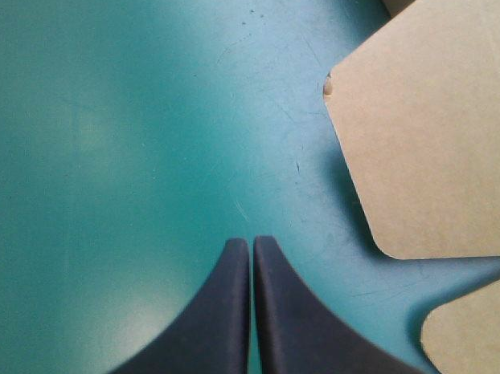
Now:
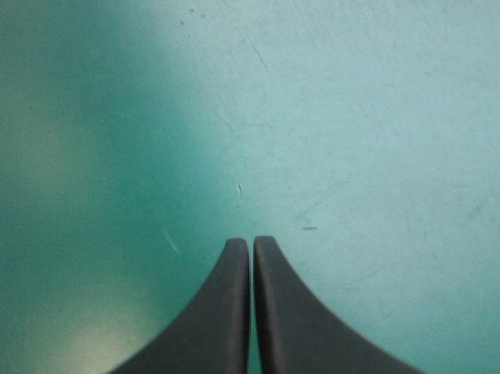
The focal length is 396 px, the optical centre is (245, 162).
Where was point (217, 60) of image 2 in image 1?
[275, 56]
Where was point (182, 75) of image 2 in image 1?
[245, 70]
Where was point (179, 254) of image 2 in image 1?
[248, 222]
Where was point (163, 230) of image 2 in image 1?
[234, 203]
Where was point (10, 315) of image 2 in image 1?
[115, 269]
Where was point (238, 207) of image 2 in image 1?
[297, 184]
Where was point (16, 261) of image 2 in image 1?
[117, 227]
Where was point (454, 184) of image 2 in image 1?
hidden
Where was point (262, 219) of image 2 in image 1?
[318, 194]
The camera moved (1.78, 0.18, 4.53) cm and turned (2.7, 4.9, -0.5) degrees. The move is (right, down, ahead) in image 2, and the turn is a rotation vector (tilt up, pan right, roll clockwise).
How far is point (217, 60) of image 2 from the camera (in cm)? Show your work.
Same point in image 1: (275, 56)
Lens distortion: small
Without the rotation = (275, 56) rotated by (-2.7, -4.9, 0.5) degrees = (242, 76)
Parallax in x = 242 − 217 = 25 px
Pixels from centre = 242 − 245 = -3 px
Depth = (focal length × move right − pixels from centre × move ahead) / parallax = (396 × 1.78 − (-3) × 4.53) / 25 = (704.88 − (-13.59)) / 25 = 718.47 / 25 = 28.7 cm
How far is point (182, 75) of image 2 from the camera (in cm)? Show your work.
Same point in image 1: (245, 70)
Lens distortion: small
Without the rotation = (245, 70) rotated by (-2.7, -4.9, 0.5) degrees = (212, 89)
Parallax in x = 212 − 182 = 30 px
Pixels from centre = 212 − 245 = -33 px
Depth = (focal length × move right − pixels from centre × move ahead) / parallax = (396 × 1.78 − (-33) × 4.53) / 30 = (704.88 − (-149.49)) / 30 = 854.37 / 30 = 28.5 cm
